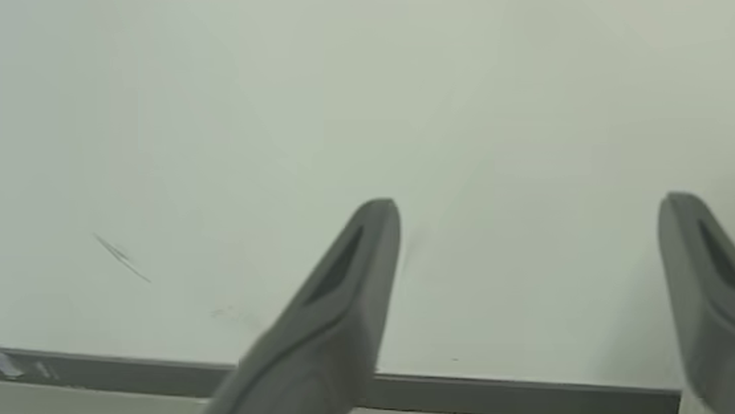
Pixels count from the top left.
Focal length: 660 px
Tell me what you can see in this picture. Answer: I see a plain, pale surface with a few scuff marks and a dark strip along its lower edge, with my two grey gripper fingers in front of it.
Tell me: the dark skirting strip at (506, 397) or the spot at pixel (264, 157), which is nearer the camera? Answer: The spot at pixel (264, 157) is nearer.
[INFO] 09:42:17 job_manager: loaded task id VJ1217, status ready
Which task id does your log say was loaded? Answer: The log says task id VJ1217 was loaded.
Are the camera and the spot at pixel (660, 348) separated by more than 30 inches? Answer: no
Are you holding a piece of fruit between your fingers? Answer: No, there is nothing held between my fingers.
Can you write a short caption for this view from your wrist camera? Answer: Two grey gripper fingers in front of a scuffed, pale surface with a dark strip along the bottom.
